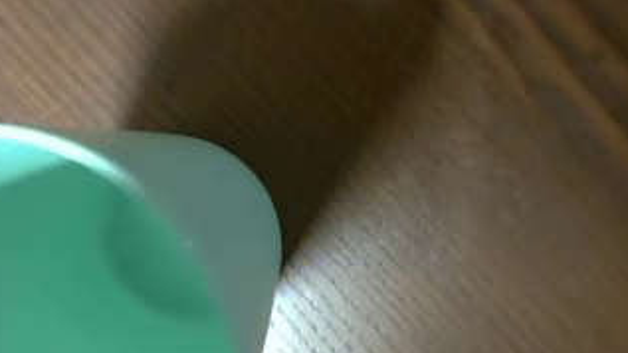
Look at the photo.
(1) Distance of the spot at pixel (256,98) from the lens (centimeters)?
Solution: Depth: 17.2 cm.
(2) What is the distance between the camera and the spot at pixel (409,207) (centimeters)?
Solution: Looks like 17.1 cm.
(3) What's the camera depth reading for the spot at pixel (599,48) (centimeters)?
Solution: 16.0 cm, roughly.
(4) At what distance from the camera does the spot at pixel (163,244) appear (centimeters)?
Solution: Maybe 17.8 cm.
